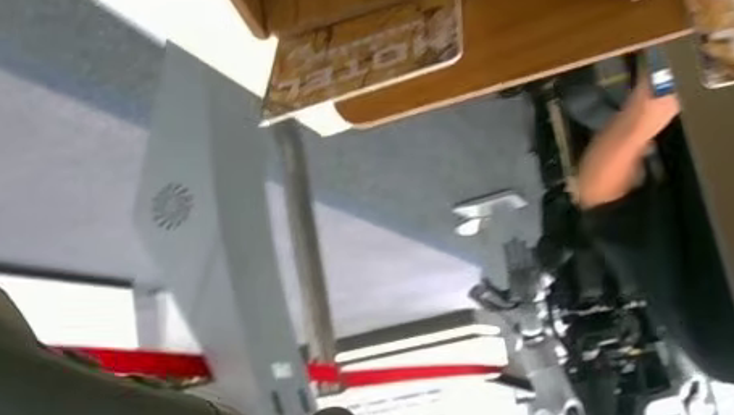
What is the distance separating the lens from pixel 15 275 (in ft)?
10.930

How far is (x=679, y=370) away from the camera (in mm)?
1941

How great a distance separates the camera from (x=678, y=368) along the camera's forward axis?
1.934 m

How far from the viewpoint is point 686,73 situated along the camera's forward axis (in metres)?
0.288

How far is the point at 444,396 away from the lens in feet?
24.371
